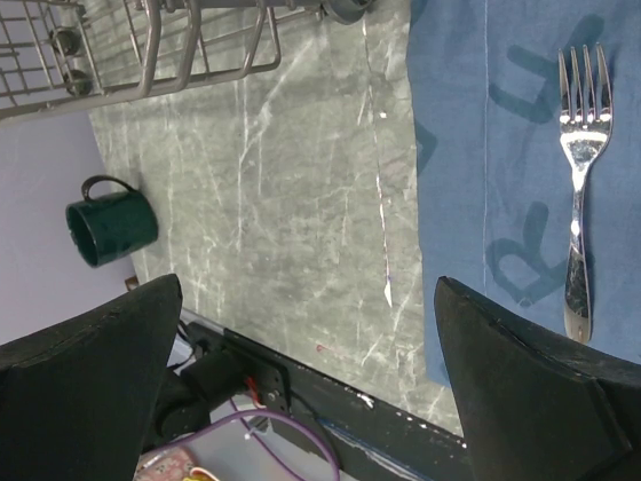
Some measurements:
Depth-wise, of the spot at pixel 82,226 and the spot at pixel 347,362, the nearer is the spot at pixel 347,362.
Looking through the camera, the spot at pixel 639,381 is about 6.4cm away.
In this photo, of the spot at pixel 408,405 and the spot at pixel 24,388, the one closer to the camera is the spot at pixel 24,388.
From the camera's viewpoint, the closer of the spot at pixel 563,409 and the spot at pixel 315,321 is the spot at pixel 563,409.
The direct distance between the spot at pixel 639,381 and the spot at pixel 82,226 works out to 63.1cm.
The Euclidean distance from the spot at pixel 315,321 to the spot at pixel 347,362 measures 5.0cm.
